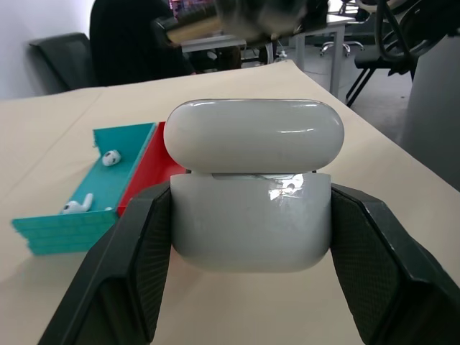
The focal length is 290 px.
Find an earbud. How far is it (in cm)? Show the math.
Location: (72, 206)
Edge pixels: (63, 212), (92, 200)
Size in pixels = sqrt((92 - 63)**2 + (212 - 200)**2) = 31 px
Physical size ~ 3.5 cm
Distance from the camera = focal length * physical size / size in pixels = 290 * 3.5 / 31 = 32.7 cm
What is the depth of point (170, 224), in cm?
8.9
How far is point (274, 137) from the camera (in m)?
0.08
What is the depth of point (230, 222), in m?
0.09
